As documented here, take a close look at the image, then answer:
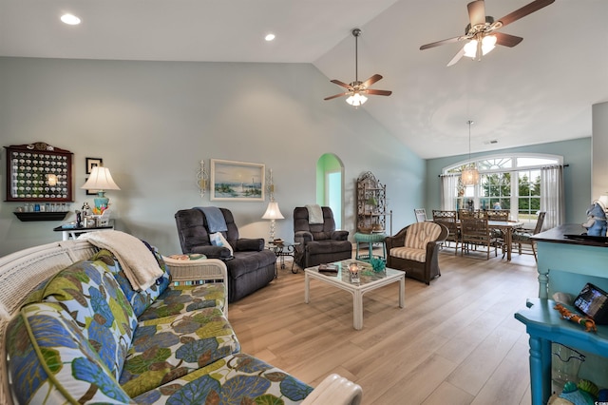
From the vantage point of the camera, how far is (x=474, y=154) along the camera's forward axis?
6.98m

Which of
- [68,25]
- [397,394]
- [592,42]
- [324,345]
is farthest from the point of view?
[592,42]

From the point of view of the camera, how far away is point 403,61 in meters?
4.40

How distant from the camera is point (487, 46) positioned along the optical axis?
2.51 metres

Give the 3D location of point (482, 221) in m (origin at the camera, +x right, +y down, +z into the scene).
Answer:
(3.52, 0.38, 4.90)

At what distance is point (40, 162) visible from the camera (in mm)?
3086

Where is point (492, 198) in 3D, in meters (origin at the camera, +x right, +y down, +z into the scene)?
(5.15, -0.12, 6.77)

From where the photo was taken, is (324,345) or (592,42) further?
(592,42)

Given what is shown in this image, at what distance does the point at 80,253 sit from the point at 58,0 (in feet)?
7.94

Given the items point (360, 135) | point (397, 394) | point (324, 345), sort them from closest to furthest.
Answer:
point (397, 394)
point (324, 345)
point (360, 135)

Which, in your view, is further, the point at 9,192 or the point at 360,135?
the point at 360,135

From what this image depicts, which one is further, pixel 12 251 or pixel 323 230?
pixel 323 230

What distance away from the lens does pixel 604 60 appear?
3502mm

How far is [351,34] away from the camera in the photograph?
13.3ft

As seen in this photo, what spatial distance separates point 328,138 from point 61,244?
15.9ft

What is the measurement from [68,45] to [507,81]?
6.36 metres

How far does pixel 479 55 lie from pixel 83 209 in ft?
16.5

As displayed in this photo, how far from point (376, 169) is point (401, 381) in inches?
216

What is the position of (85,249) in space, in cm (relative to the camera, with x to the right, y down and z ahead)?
(-135, 29, 153)

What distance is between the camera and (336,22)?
3.58 metres

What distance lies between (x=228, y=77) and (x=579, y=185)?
7.61 m

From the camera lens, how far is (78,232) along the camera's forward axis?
2.95 metres

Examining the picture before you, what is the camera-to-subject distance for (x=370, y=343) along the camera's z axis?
6.71 ft
